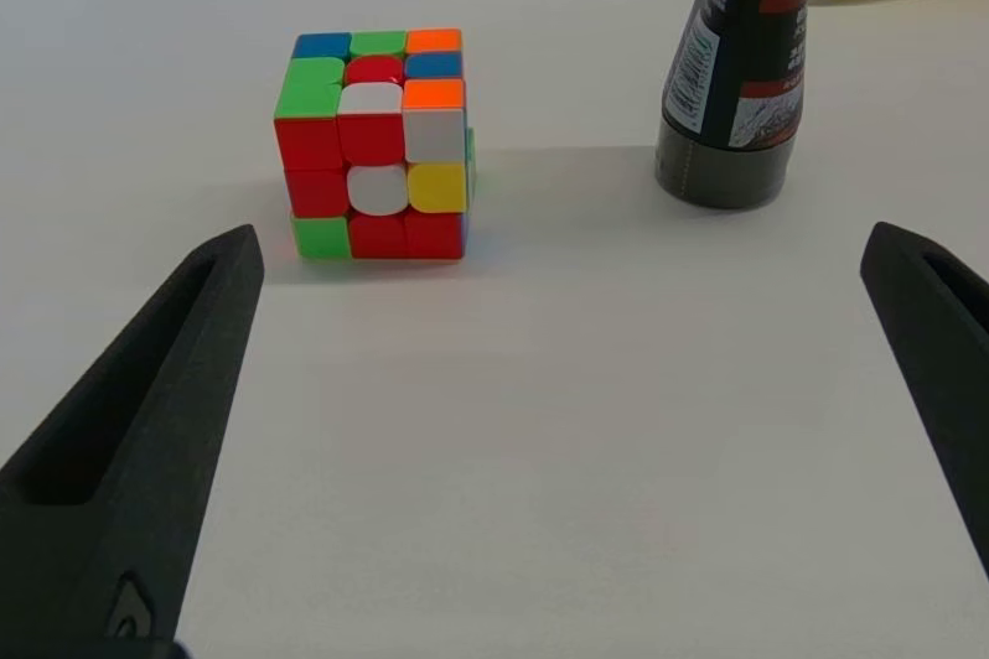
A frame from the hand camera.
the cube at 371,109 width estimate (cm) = 5.8
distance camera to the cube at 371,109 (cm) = 23.1
